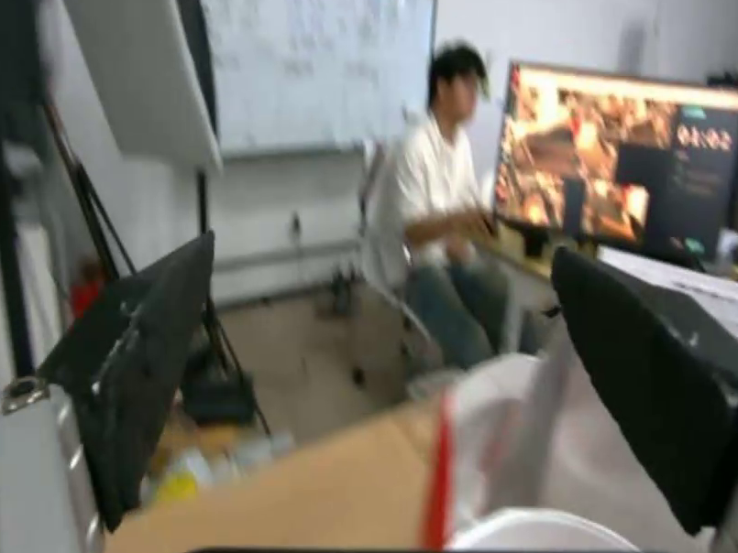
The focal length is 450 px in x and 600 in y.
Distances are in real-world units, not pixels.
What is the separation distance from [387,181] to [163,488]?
1.29 meters

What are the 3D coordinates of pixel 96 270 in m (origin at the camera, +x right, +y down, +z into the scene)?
(-1.458, -0.024, 2.296)

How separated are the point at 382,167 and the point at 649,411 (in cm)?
206.2

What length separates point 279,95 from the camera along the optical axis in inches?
102.57

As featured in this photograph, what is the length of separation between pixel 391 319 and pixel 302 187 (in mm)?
896

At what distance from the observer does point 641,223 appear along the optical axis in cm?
133.9

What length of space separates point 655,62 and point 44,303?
489.2 cm

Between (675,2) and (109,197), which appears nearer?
(109,197)

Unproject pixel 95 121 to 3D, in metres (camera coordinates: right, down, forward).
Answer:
(-1.419, -0.606, 2.210)

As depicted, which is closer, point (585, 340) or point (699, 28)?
point (585, 340)

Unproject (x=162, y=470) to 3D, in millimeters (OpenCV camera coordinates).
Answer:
(-736, 518, 1554)

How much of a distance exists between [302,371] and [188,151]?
1213 mm

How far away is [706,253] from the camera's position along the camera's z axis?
4.357 ft

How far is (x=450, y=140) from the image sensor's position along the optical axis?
2.15 m

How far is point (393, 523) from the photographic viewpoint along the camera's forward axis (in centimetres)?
60.9

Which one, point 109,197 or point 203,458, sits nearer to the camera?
point 203,458

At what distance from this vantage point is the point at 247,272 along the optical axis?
2897 mm

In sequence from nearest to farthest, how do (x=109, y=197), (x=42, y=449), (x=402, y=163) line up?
(x=42, y=449)
(x=402, y=163)
(x=109, y=197)

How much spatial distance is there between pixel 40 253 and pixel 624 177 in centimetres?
184.8

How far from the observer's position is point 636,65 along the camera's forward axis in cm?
408.0

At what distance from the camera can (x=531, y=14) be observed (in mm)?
3422

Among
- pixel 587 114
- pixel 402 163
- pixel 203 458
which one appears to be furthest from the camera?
pixel 402 163

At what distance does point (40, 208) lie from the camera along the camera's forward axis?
150.7 cm
